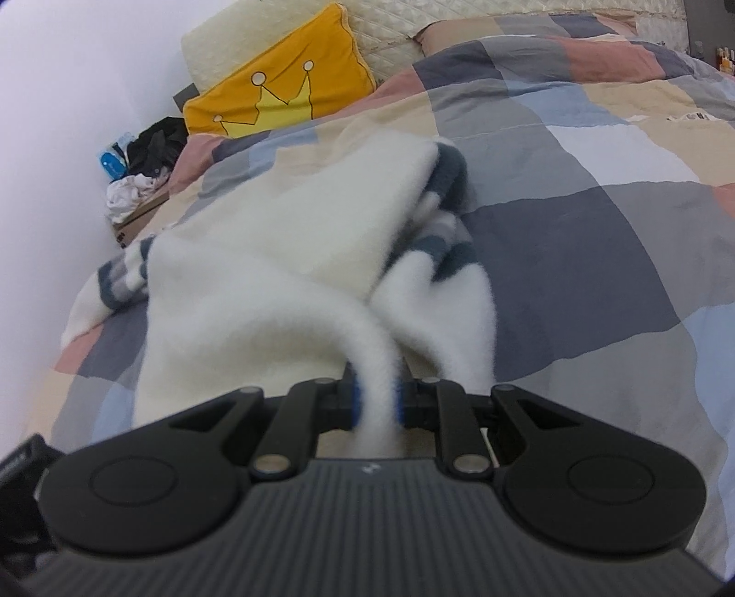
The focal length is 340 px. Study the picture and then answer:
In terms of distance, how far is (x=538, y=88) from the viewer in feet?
1.80

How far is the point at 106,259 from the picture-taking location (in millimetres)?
1069

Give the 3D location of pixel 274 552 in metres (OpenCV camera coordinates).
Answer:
(-0.015, 0.040, 0.038)

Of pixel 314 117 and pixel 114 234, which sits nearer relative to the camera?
pixel 314 117

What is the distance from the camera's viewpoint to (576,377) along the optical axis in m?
0.17

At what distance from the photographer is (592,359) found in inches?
6.84

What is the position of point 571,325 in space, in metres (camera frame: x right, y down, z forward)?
(0.131, 0.027, 0.198)

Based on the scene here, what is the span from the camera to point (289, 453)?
62 millimetres

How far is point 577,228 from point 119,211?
139.5cm

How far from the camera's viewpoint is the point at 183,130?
1078mm

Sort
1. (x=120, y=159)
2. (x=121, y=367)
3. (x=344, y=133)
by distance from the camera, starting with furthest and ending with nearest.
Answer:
(x=120, y=159), (x=344, y=133), (x=121, y=367)

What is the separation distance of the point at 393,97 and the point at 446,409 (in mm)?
759

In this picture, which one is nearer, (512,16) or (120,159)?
(512,16)

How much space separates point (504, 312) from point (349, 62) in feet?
2.90

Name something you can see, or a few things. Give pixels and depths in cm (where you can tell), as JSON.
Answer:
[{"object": "yellow crown cushion", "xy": [285, 87], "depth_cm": 84.1}, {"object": "quilted cream headboard", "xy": [412, 26], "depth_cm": 79.5}, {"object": "patchwork bed cover", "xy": [574, 228], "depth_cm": 25.7}, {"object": "cardboard box", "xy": [132, 225], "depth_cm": 105.0}, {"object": "cream-white fuzzy garment", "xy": [297, 221]}]

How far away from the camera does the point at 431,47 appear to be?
0.76 metres

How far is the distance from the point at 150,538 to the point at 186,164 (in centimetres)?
103.0

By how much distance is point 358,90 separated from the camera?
2.716 feet
